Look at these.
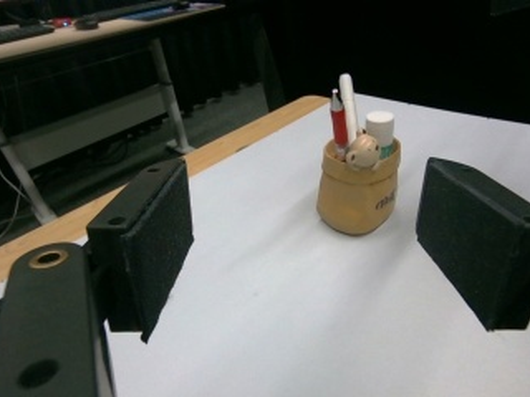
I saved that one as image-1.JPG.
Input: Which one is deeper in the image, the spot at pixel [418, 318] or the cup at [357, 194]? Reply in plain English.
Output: Farther: the cup at [357, 194]
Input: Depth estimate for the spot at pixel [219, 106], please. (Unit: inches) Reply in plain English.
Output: Roughly 102.9 in from the viewpoint.
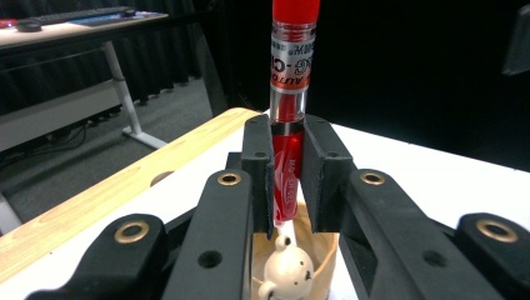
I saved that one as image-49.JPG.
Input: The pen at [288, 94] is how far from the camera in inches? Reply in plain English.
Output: The camera is 3.1 in from the pen at [288, 94].
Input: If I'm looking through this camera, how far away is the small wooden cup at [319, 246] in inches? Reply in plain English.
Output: Looks like 8.0 in.
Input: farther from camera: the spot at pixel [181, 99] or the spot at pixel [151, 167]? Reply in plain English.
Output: My answer is the spot at pixel [181, 99].
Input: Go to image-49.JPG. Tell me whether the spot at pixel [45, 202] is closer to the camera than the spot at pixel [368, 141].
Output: no
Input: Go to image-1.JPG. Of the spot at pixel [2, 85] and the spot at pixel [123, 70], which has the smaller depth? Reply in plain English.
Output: It looks like the spot at pixel [2, 85] is nearer.
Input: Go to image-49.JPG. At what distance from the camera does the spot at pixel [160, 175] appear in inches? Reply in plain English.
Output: Around 15.9 in.
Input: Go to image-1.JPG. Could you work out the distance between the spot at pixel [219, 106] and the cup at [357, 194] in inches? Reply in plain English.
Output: Approximately 95.1 in.
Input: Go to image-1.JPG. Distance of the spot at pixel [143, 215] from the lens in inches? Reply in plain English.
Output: The camera is 3.3 in from the spot at pixel [143, 215].
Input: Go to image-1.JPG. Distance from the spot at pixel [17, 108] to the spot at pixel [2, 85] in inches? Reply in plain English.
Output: roughly 4.6 in
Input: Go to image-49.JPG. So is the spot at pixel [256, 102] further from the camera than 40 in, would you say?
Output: yes
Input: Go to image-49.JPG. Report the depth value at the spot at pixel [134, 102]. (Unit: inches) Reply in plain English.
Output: Looks like 86.7 in.
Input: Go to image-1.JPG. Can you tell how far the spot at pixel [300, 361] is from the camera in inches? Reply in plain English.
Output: Its depth is about 10.0 in.
